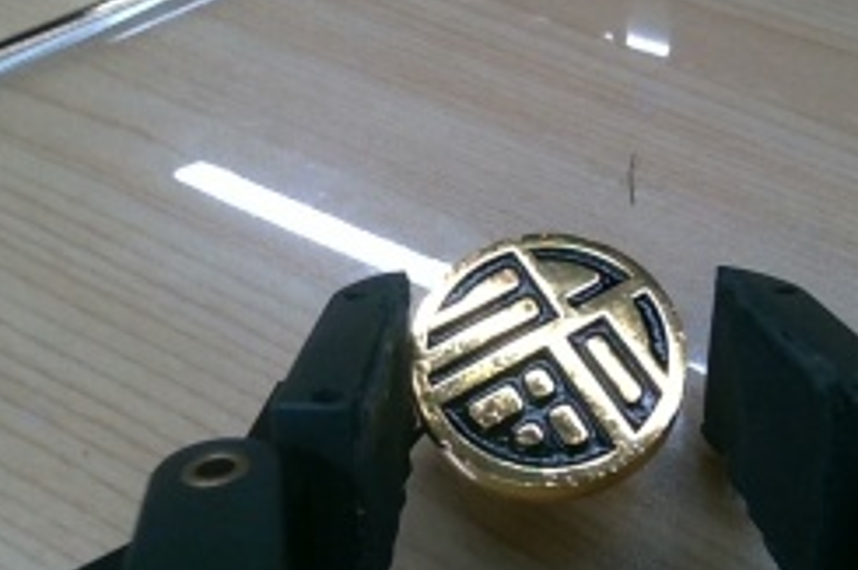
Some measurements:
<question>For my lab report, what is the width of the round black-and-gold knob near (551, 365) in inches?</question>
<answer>~1.1 inches</answer>
